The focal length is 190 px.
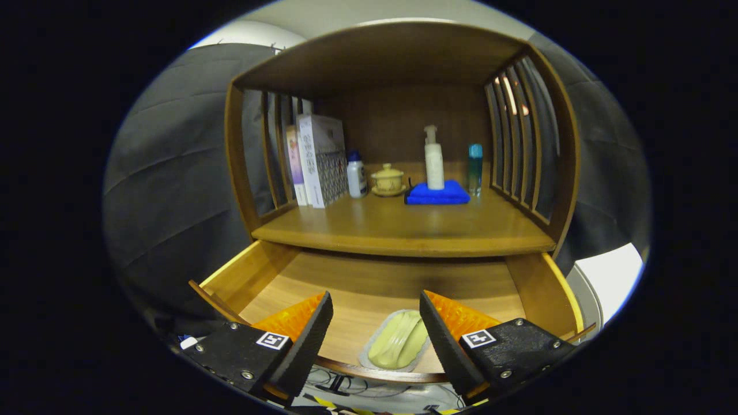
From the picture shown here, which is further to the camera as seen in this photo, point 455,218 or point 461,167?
point 461,167

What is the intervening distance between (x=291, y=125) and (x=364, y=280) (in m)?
0.448

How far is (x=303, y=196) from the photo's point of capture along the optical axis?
457 mm

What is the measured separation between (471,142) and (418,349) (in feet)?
1.867

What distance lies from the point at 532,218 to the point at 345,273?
37.9 cm

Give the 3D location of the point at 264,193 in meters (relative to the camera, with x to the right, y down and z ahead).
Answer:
(-0.551, -0.125, 0.831)

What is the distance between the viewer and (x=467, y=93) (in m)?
0.391

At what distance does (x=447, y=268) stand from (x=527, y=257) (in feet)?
0.531

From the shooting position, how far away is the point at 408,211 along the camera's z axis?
366 mm

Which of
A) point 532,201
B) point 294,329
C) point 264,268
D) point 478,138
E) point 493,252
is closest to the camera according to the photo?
point 294,329

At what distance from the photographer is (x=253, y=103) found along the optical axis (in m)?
0.668

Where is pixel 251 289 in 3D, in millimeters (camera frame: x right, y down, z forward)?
(-239, 167, 283)

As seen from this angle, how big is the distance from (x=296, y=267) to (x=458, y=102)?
657mm

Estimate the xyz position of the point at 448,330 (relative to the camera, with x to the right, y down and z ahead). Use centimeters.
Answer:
(4.0, 7.2, 7.8)

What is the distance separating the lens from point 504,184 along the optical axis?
387 mm

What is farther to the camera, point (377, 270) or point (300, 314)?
point (377, 270)

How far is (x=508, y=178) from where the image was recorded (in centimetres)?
37.1

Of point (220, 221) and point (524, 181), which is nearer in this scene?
point (524, 181)

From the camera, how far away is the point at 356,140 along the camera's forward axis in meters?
0.548

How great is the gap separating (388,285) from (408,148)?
0.430 meters

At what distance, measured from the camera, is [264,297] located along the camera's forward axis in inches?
11.34

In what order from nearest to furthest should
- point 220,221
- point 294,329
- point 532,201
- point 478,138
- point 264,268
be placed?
point 294,329 < point 532,201 < point 264,268 < point 478,138 < point 220,221

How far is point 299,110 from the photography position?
0.435 meters
